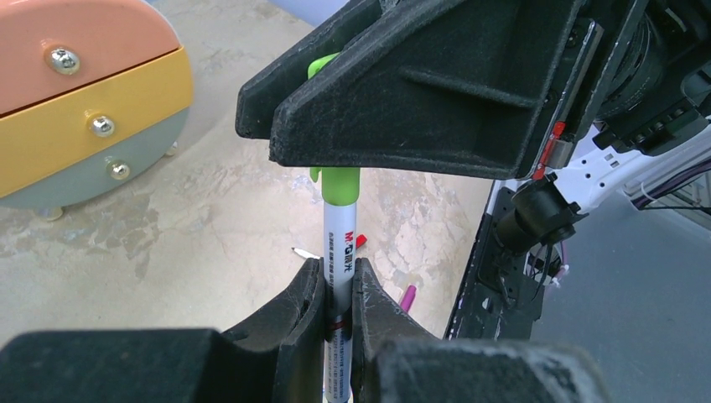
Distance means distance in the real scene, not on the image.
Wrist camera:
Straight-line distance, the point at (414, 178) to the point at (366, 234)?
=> 14.4cm
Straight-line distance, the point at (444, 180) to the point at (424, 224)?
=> 10.5cm
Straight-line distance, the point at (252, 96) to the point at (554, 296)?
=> 60.4cm
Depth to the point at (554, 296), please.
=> 56.3cm
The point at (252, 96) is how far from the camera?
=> 8.6cm
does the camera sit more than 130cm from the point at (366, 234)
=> no
